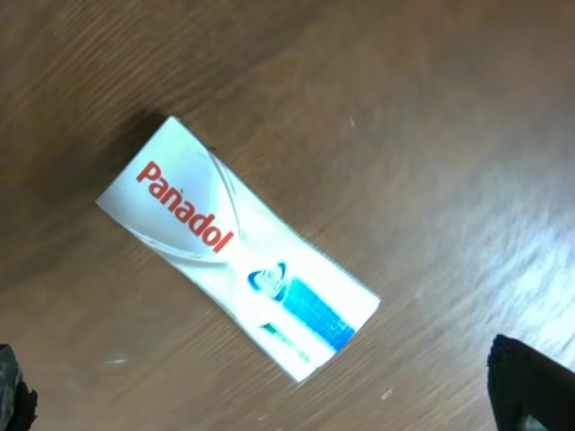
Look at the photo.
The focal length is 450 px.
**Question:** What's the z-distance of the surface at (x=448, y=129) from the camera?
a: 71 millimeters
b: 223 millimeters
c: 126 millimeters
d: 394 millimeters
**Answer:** b: 223 millimeters

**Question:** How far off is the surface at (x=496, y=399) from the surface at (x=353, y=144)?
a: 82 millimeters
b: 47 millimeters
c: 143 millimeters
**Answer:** c: 143 millimeters

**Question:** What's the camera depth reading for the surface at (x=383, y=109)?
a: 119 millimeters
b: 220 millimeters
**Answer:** b: 220 millimeters

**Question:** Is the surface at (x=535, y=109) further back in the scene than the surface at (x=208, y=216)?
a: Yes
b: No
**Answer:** a: Yes

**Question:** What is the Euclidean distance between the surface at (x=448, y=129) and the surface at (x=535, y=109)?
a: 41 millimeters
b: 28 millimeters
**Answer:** a: 41 millimeters

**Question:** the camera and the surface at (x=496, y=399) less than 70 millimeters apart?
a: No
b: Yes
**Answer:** a: No

